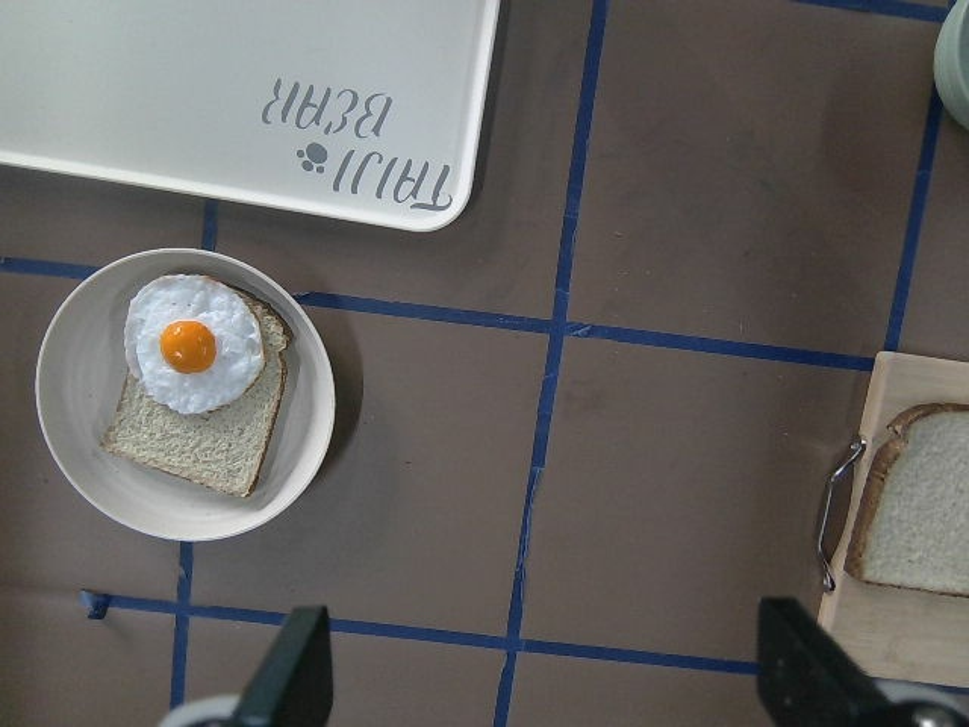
### If the goal is to get the plate at (82, 367) farther from the photo's vertical midline, should I tap its left or right side?
right

### If held right in front of the wrist camera, which would block less of the view, the fried egg at (193, 341) or the plate at (82, 367)?
the fried egg

